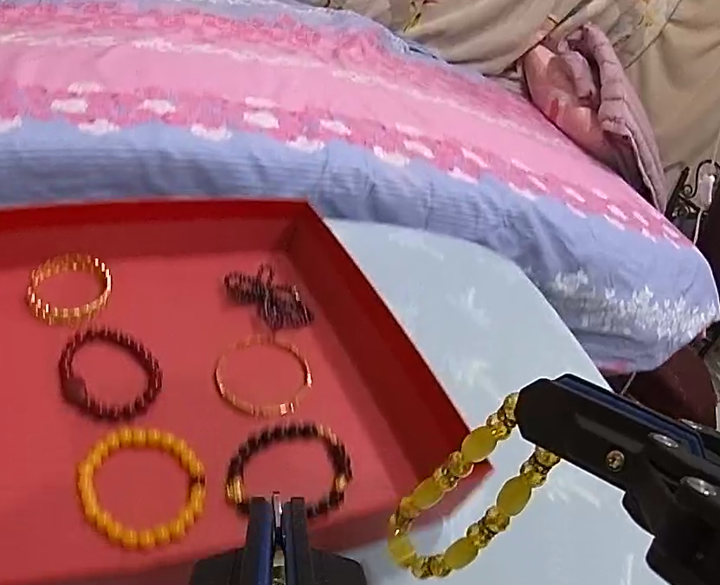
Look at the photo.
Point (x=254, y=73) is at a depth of 66.2 centimetres.
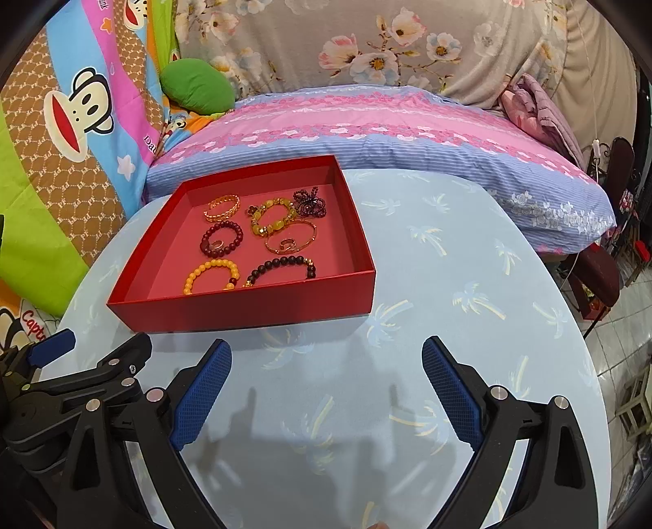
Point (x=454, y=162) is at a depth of 39.8 centimetres.
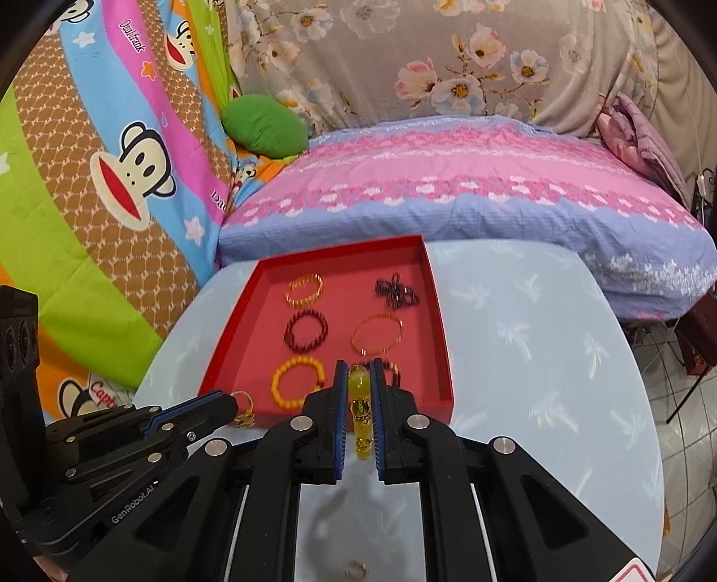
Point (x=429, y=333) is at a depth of 29.3 centimetres.
